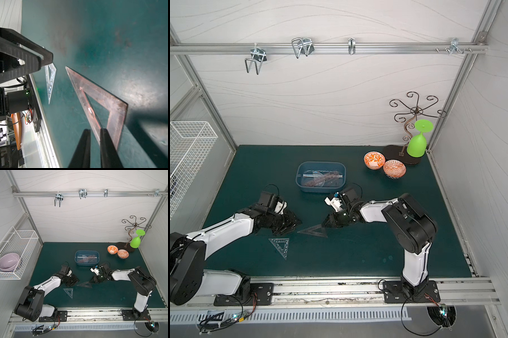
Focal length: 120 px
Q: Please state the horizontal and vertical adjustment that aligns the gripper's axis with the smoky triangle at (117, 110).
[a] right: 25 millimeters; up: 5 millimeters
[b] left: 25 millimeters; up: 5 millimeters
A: a
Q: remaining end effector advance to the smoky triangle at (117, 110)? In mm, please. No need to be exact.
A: 24 millimeters
